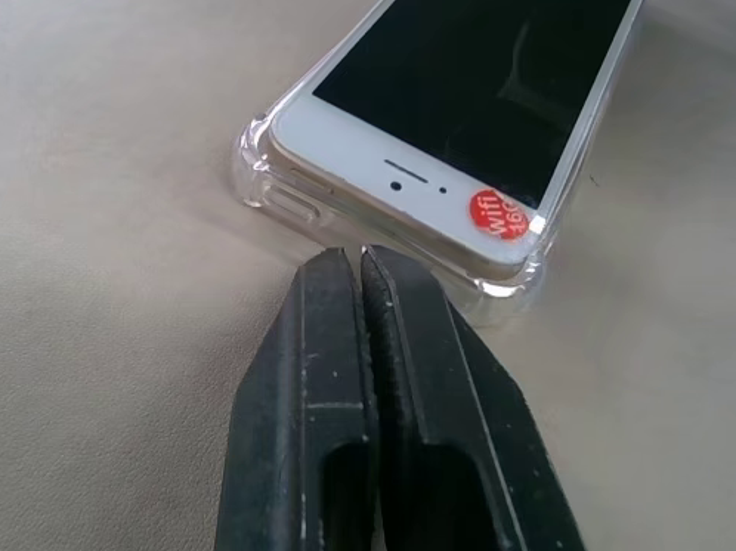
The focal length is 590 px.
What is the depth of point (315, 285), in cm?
8.4
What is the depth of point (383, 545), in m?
0.078
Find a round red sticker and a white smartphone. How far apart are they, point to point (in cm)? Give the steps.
Round red sticker: pixel (498, 216), depth: about 10.7 cm
White smartphone: pixel (452, 110), depth: about 12.2 cm
Gap across the image: about 2.3 cm
Depth gap = 12.2 - 10.7 = 1.5 cm
Distance = sqrt(gap across the image^2 + depth gap^2) = sqrt(2.3^2 + 1.5^2) = 2.7 cm
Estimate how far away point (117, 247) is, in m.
0.104
